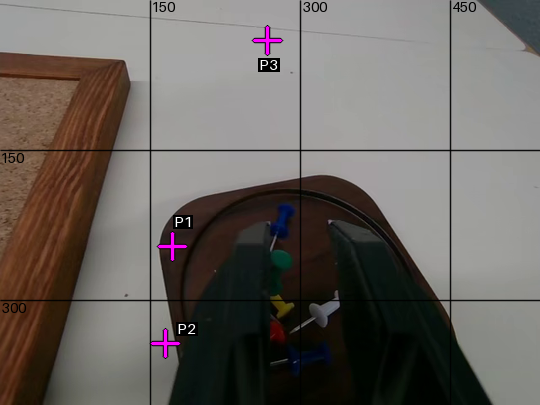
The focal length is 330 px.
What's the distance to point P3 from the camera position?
24.1 cm.
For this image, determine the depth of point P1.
12.0 cm.
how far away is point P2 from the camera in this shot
10.8 cm.
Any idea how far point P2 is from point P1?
3.3 cm.
